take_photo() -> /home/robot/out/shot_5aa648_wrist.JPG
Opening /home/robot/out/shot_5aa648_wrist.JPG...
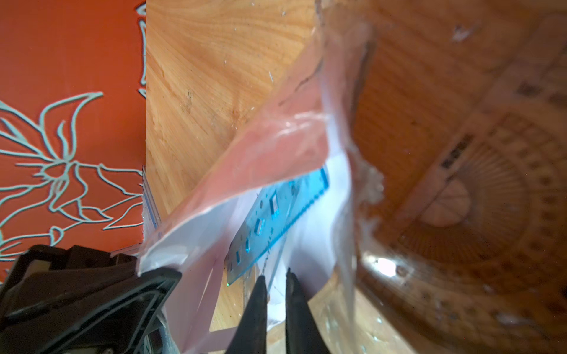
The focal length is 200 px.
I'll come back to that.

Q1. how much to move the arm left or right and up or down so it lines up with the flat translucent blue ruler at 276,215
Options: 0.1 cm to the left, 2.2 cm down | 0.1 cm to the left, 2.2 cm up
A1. 0.1 cm to the left, 2.2 cm up

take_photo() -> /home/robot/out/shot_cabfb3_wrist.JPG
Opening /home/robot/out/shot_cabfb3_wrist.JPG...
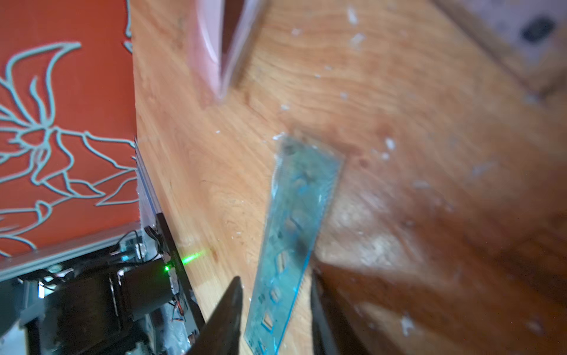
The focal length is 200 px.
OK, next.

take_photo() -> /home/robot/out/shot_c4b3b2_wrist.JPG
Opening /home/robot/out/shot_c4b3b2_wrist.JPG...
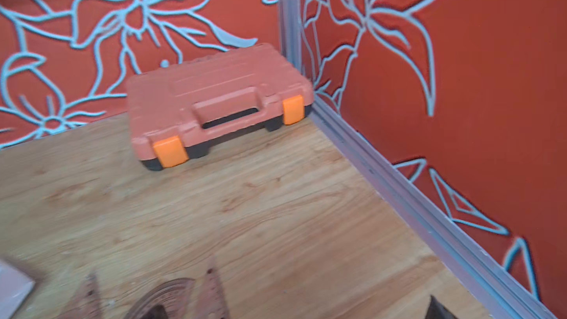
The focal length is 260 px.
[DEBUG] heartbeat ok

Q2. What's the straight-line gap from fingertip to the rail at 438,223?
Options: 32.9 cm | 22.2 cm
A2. 32.9 cm

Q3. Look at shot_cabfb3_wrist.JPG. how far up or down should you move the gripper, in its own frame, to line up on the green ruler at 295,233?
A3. 1.6 cm up

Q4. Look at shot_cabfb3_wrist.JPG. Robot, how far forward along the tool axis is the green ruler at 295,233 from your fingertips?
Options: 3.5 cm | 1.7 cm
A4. 1.7 cm

